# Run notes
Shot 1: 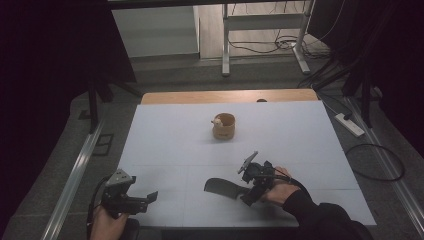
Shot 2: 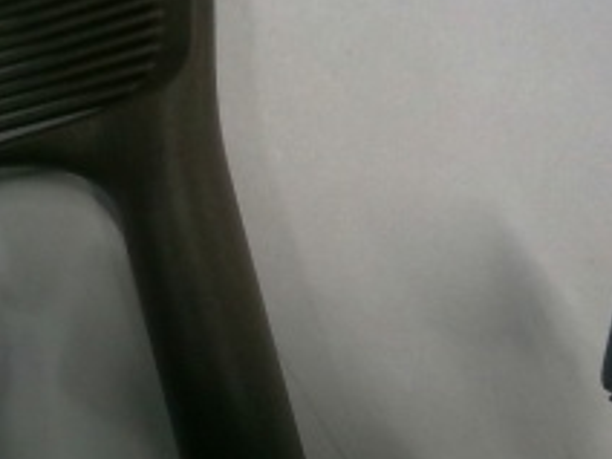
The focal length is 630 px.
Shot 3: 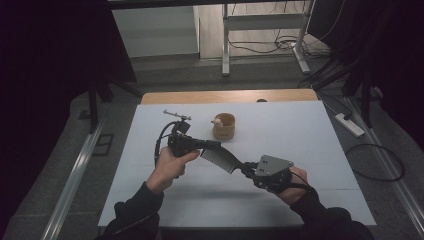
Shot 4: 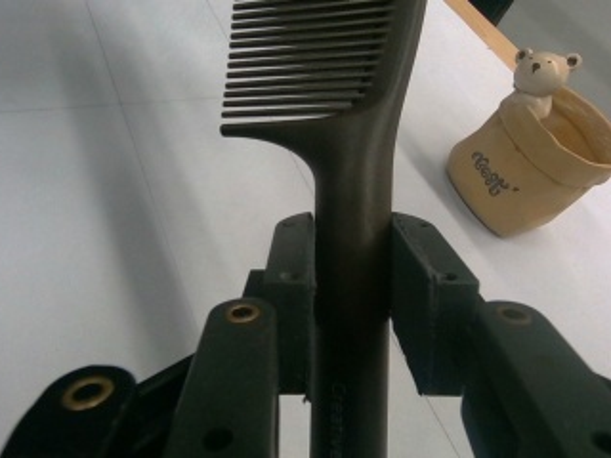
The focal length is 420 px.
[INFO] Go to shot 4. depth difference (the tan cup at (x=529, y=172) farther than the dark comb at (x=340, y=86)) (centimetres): 15.9
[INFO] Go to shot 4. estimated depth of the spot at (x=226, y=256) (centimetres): 21.8
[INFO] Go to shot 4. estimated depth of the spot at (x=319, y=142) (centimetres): 8.4
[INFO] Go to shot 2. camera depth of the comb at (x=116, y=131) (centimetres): 9.6
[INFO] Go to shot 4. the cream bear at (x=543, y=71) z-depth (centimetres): 22.6
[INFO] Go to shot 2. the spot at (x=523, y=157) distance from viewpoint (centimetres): 11.6
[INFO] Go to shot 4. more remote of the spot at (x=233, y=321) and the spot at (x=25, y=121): spot at (x=25, y=121)
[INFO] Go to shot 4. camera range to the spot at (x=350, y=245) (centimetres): 8.4
